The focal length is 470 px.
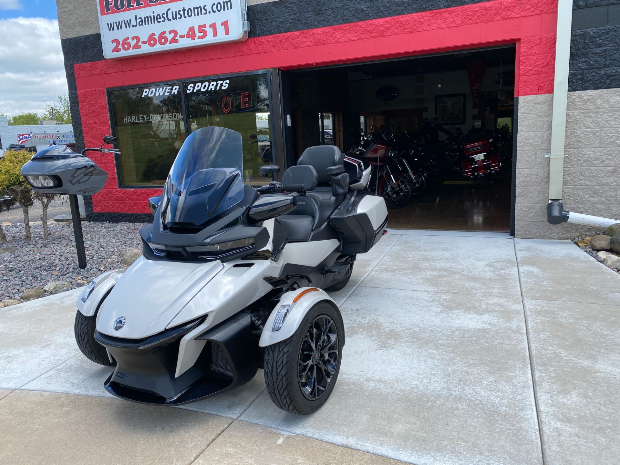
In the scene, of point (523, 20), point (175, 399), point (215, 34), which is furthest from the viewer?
point (215, 34)

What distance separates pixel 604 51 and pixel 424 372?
5093mm

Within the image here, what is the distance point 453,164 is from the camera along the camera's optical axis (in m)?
13.8

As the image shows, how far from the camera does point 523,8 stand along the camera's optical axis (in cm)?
608

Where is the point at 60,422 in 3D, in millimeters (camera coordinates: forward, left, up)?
(2699, 1429, -1088)

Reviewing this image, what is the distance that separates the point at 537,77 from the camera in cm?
620

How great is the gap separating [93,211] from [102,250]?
3103 mm

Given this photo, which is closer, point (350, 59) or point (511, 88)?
point (350, 59)

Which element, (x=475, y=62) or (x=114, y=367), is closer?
(x=114, y=367)

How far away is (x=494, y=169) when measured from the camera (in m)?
11.1

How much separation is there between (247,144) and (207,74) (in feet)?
4.46

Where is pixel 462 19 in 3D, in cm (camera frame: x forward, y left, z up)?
(636, -205, 287)

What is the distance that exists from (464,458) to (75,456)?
193cm

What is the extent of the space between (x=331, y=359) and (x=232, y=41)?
6.38 m

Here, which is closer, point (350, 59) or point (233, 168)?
point (233, 168)

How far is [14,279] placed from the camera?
5523mm

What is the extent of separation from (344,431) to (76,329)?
1767 mm

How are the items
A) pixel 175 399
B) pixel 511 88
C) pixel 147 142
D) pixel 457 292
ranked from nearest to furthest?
pixel 175 399
pixel 457 292
pixel 147 142
pixel 511 88

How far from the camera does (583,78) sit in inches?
234

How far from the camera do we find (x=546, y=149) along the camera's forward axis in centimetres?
629

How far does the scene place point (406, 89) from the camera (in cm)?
1656

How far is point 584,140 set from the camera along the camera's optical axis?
6098 mm

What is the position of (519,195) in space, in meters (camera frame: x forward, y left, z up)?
(6.50, -2.88, 0.51)
